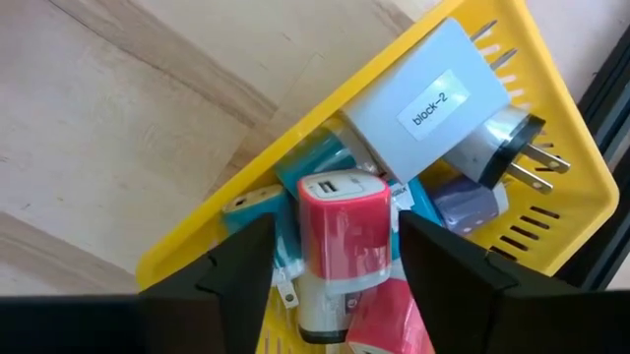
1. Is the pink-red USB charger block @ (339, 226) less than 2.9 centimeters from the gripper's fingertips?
yes
